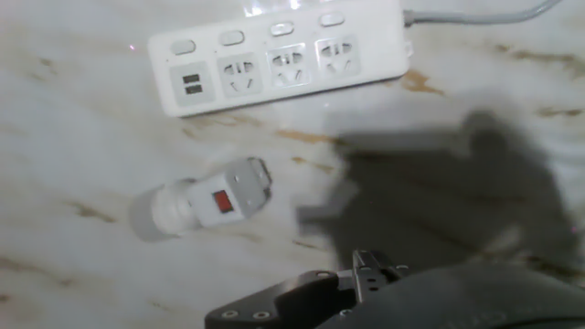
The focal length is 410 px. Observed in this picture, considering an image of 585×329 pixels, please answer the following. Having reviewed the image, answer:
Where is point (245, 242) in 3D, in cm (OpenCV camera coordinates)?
(-5.3, 7.6, 41.2)

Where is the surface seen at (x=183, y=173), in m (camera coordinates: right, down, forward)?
(-0.111, 0.007, 0.400)

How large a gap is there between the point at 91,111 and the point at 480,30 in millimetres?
362

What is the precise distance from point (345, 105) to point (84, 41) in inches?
9.68

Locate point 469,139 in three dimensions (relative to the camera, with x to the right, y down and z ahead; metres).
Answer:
(0.158, -0.025, 0.383)

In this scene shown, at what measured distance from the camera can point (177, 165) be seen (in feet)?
1.309

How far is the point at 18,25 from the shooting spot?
1.245 feet

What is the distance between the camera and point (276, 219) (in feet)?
1.331

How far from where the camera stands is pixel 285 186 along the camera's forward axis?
0.399 m

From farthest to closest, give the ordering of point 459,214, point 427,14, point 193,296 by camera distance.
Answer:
point 193,296, point 459,214, point 427,14

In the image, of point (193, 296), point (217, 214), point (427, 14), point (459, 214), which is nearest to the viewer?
point (217, 214)

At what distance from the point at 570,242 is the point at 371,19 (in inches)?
11.25

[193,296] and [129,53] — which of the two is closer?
[129,53]

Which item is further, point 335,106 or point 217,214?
point 335,106

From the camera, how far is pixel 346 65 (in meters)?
0.345

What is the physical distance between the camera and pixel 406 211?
15.68 inches

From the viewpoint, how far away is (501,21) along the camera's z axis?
0.362 metres

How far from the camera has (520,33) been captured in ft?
1.193

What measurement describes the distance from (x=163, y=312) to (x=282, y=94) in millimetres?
259

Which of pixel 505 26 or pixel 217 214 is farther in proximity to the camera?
pixel 505 26

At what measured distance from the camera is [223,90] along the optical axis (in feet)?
1.158

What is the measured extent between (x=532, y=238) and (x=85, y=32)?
18.15 inches

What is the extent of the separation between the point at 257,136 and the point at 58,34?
204 millimetres
